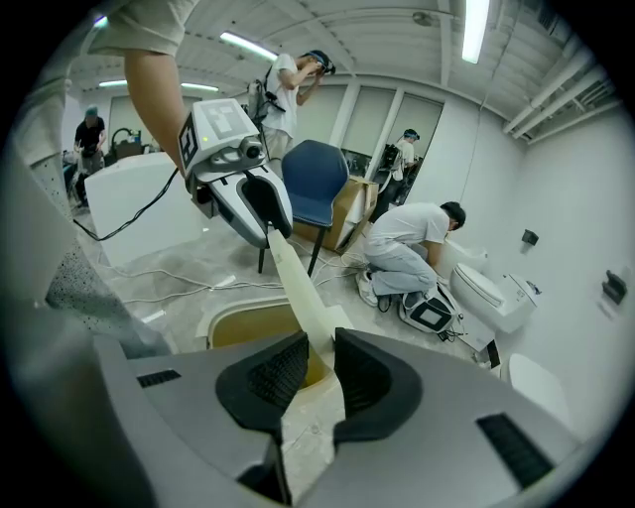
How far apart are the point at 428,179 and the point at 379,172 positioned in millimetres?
905

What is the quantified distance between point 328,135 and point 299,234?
2.963 metres

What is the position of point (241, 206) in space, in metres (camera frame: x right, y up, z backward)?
(-0.091, 0.057, -0.156)

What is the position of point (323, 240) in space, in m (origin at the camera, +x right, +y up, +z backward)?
(0.026, 0.153, -1.414)

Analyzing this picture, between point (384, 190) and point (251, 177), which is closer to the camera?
point (251, 177)

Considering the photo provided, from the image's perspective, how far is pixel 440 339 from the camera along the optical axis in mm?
867

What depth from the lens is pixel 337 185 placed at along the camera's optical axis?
1.022 meters

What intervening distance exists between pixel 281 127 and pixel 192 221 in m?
1.003

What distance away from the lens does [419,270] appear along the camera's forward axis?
0.751 meters

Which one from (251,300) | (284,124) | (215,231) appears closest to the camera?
(251,300)

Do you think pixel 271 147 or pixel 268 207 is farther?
pixel 271 147

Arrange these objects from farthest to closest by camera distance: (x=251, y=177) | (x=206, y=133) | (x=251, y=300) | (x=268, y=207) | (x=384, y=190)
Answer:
(x=384, y=190), (x=251, y=300), (x=268, y=207), (x=251, y=177), (x=206, y=133)

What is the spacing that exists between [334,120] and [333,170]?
9.864 ft

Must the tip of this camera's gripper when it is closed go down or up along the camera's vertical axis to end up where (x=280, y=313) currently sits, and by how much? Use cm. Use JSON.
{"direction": "down", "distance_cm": 8.6}

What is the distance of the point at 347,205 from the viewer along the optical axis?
1.140 m

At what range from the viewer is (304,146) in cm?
95.3

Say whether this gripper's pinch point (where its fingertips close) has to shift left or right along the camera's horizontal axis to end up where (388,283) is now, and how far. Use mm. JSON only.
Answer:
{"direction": "right", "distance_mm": 420}

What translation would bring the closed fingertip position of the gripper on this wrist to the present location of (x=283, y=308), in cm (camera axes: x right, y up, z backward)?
(-8.5, -7.2, -24.5)

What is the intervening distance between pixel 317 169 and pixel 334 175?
12.9cm

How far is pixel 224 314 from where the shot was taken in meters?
0.274

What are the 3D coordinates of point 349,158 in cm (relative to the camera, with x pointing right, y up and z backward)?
(63.3, 219.4, -298.5)

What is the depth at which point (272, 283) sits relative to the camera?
0.922 m

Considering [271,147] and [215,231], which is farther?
[215,231]

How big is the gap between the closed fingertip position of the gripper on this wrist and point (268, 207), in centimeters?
18.3

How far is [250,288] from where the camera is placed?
0.835m

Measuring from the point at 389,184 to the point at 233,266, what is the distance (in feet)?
8.286

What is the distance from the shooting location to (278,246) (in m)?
0.163
